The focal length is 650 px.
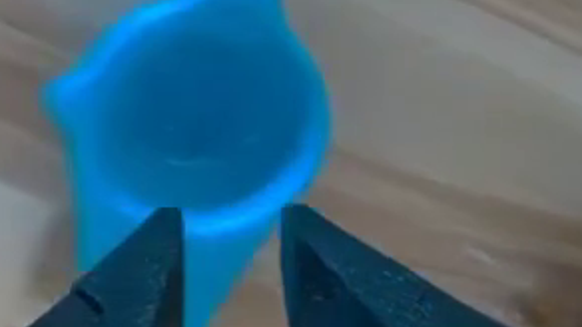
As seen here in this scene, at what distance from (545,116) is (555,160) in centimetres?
1.5

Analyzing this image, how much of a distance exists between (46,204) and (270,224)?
0.069 m

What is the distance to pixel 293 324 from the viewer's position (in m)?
0.099

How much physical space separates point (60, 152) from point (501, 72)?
0.432 feet

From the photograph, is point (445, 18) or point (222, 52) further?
point (445, 18)

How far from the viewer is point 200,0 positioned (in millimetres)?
140

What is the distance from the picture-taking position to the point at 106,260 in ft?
0.263

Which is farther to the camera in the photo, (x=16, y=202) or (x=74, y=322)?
(x=16, y=202)

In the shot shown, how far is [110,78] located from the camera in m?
0.145

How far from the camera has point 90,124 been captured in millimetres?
149

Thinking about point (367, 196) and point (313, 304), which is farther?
point (367, 196)

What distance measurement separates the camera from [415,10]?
18.9cm

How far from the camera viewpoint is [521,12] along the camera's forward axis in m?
0.197

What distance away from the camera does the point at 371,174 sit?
0.671 ft

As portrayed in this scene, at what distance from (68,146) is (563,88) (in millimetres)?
147

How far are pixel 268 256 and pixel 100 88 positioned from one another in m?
0.086

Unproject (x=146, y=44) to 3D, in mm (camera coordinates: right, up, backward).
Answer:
(-33, 27, -144)

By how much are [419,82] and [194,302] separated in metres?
0.091

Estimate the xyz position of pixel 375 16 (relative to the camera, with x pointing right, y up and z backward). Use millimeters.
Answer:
(23, 42, -187)

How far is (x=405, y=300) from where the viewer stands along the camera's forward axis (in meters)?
0.075

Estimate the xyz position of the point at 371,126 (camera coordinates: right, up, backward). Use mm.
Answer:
(23, 11, -199)

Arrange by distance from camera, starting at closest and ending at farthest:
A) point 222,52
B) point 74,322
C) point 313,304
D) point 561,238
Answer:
1. point 74,322
2. point 313,304
3. point 222,52
4. point 561,238

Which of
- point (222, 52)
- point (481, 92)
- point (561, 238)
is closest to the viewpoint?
point (222, 52)
